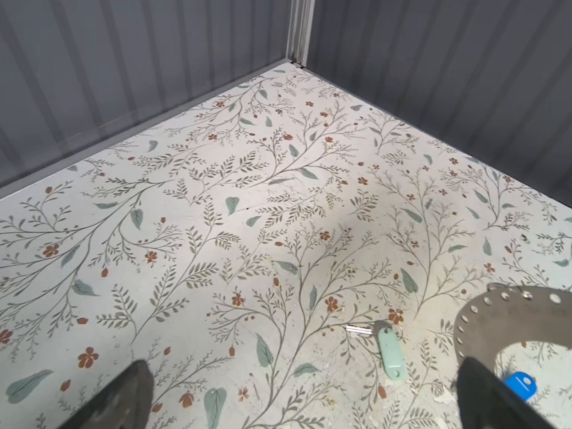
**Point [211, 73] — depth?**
~61.2 centimetres

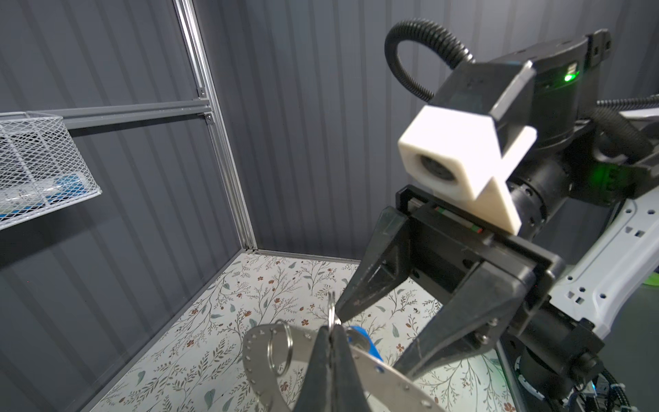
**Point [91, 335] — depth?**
~44.7 centimetres

